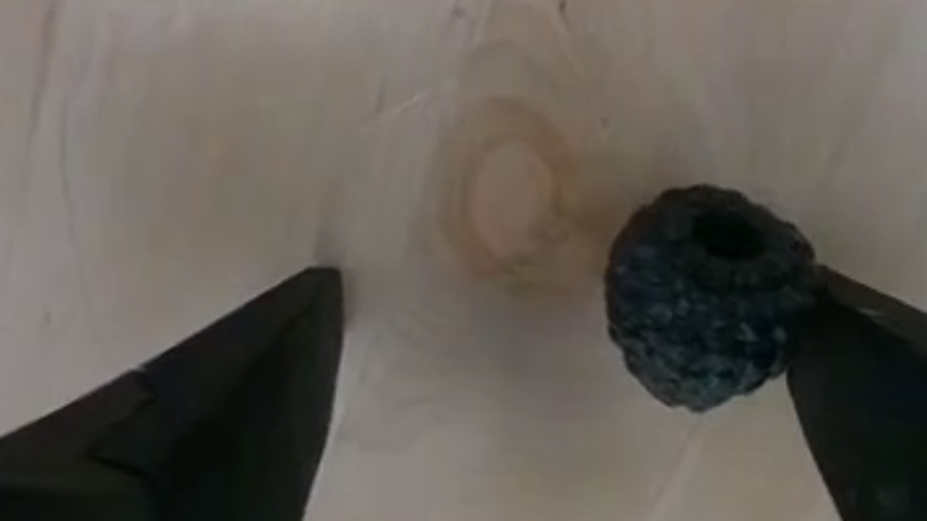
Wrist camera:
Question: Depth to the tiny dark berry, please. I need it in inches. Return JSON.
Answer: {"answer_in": 3.5}

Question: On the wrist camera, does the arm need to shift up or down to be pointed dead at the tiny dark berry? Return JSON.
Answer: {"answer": "up"}

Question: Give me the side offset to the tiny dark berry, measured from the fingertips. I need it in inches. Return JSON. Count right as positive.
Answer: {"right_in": 0.7}

